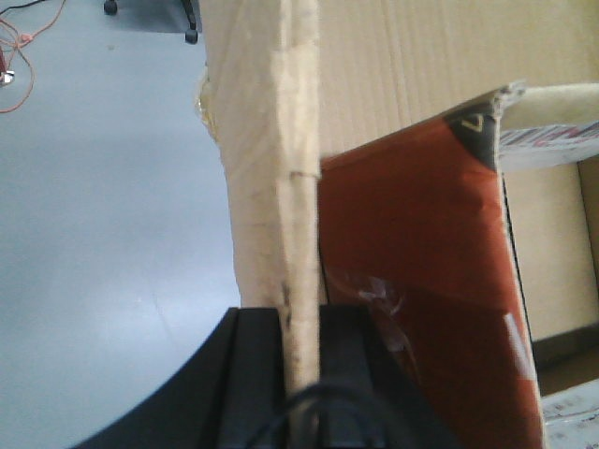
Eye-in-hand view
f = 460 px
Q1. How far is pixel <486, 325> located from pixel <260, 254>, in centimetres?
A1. 7.3

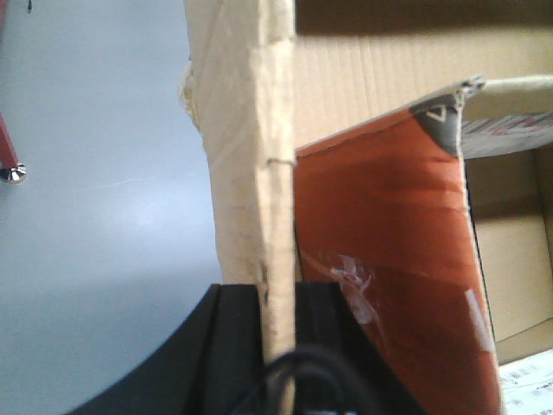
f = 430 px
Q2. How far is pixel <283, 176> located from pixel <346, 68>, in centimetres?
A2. 20.6

